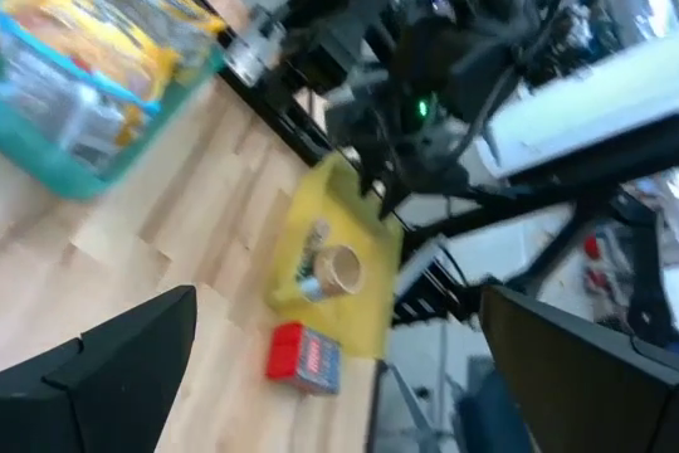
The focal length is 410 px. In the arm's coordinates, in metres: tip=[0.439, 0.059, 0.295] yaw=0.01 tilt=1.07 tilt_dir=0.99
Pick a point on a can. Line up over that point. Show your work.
Can: at (332, 267)
Where the gripper would land: (27, 387)
Gap right in the picture ≈ 0.230 m
Gap up in the picture ≈ 0.132 m
Picture right, in the arm's axes = (cos(yaw), sin(yaw)) = (cos(0.01), sin(0.01)) = (1.000, 0.010)
Picture up, in the arm's axes = (-sin(yaw), cos(yaw)) = (-0.010, 1.000)
Move = gap right * picture right + gap up * picture up = 0.230 * (1.000, 0.010) + 0.132 * (-0.010, 1.000) = (0.229, 0.134) m
Target = tip + move = (0.439, 0.059) + (0.229, 0.134) = (0.668, 0.193) m
Length of the move = sqrt(0.229^2 + 0.134^2) = 0.265 m
Already lined up (within 0.02 m)? 0.265 >= 0.02, so no
